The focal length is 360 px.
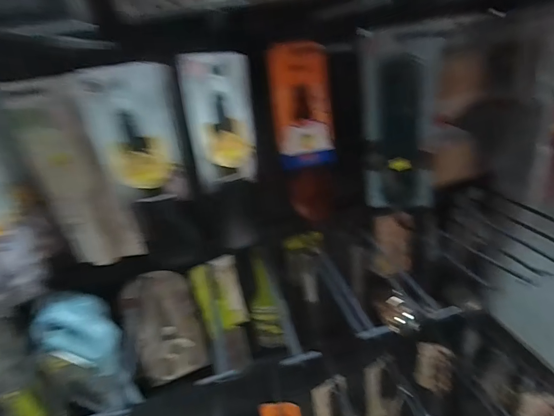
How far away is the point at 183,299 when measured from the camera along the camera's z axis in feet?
2.30

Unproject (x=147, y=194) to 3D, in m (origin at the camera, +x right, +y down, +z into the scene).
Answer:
(-0.152, -0.015, 0.426)

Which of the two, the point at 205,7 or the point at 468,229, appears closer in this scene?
the point at 205,7

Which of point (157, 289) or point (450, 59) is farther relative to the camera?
point (157, 289)

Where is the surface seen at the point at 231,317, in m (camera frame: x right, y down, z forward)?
(-0.089, 0.214, 0.701)

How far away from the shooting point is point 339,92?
0.53 metres

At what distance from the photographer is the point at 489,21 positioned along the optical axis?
47.9 centimetres

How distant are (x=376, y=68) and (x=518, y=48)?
20.4 centimetres

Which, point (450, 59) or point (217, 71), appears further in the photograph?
point (450, 59)

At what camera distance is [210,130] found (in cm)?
42.5

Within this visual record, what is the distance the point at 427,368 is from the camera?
83.5 cm

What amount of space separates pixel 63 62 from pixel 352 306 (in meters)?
0.62

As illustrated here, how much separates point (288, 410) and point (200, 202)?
0.53m

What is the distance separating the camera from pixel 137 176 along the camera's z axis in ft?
1.35

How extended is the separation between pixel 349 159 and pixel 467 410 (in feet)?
2.70

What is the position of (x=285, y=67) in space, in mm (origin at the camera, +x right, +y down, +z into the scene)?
(12, -196, 494)

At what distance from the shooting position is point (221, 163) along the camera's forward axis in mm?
439

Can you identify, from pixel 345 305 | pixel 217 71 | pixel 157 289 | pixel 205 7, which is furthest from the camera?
pixel 345 305

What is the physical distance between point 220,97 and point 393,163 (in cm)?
28.0

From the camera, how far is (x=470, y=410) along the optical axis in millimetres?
920

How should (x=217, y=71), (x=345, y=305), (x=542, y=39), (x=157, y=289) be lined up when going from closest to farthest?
(x=217, y=71)
(x=542, y=39)
(x=157, y=289)
(x=345, y=305)

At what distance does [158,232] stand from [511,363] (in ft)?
2.61

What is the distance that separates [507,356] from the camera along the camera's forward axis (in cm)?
77.0
